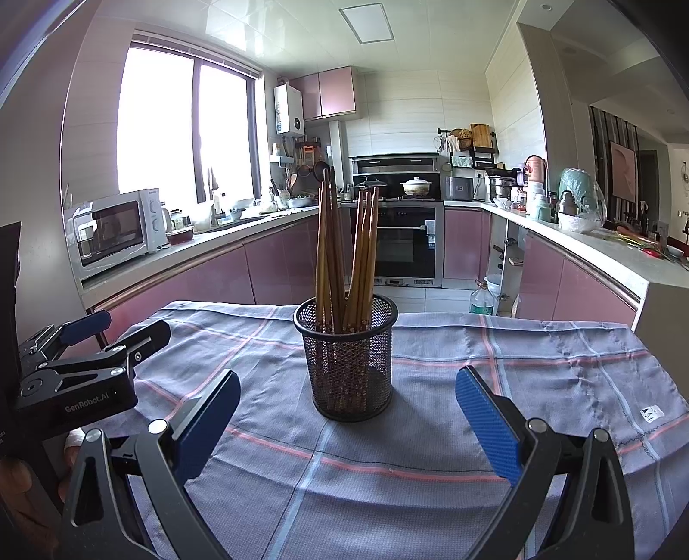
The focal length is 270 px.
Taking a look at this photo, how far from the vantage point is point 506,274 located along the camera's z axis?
4.775ft

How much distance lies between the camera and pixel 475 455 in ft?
0.564

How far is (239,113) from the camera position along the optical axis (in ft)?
5.827

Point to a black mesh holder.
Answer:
[346,358]

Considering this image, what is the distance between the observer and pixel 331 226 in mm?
233

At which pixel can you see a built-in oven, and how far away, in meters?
(398, 246), 2.302 meters

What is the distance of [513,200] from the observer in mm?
1490

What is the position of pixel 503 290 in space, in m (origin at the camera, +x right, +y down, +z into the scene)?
(1.025, -0.055, 1.502)

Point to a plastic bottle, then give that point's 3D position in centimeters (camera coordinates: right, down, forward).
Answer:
(481, 297), at (87.4, -0.5, 155.3)

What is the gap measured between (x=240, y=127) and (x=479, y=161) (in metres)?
2.313

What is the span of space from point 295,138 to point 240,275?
200.6cm

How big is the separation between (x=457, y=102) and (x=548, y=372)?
2924 millimetres

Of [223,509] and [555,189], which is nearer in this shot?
[223,509]

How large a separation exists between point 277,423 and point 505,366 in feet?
0.855

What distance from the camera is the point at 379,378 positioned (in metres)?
0.226

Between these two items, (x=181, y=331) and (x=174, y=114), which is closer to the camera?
(x=181, y=331)

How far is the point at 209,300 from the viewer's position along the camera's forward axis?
2.967ft

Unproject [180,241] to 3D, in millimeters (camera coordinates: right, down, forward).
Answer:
(-726, -251, 977)

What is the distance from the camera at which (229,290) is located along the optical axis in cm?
101.8

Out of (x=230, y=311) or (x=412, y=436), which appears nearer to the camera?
(x=412, y=436)
